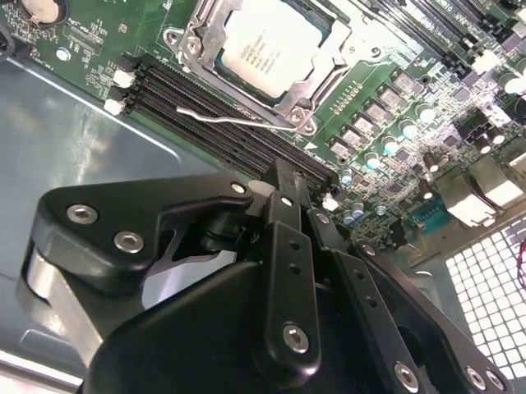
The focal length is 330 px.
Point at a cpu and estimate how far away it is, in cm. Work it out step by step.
Location: (268, 48)
Opposite edges: (231, 16), (308, 73)
Apparent size = sqrt((308 - 231)**2 + (73 - 16)**2) = 96 px
Actual size ~ 4.9 cm
Depth = focal length * actual size / apparent size = 330 * 4.9 / 96 = 16.8 cm
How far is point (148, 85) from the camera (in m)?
0.195
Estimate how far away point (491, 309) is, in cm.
17.2
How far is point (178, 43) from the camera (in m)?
0.180
